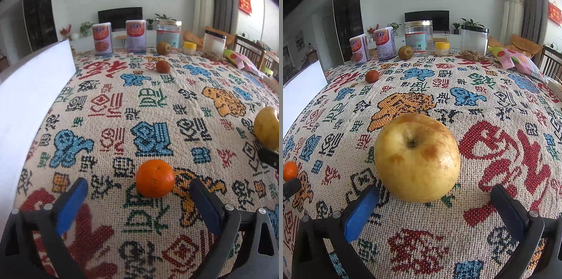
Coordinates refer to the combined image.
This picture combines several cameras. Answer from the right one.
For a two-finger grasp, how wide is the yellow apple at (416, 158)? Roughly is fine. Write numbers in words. Two inches.
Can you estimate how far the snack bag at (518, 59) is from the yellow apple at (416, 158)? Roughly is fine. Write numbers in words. Sixteen inches.
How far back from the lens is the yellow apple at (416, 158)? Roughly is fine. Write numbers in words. Three inches.
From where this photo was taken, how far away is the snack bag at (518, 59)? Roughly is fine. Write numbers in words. Ten inches.
